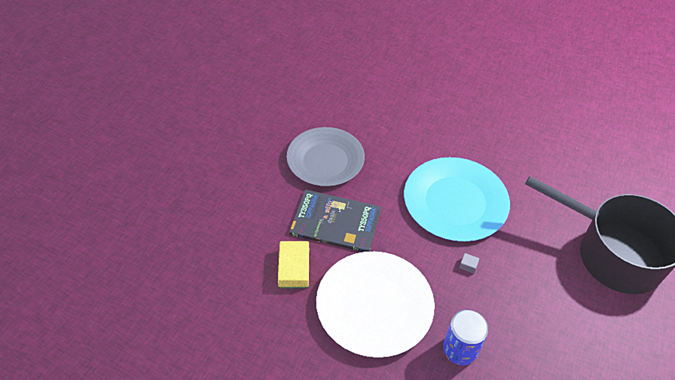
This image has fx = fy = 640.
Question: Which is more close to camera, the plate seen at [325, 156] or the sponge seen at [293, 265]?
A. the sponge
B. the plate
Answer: A

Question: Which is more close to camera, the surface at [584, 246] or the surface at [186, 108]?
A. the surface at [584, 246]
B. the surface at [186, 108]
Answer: A

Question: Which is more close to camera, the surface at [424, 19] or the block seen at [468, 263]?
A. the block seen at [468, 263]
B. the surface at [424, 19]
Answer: A

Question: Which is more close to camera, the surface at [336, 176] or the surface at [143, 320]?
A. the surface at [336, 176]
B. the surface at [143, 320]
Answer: B

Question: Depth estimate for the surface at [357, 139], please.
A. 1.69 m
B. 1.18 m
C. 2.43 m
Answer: A

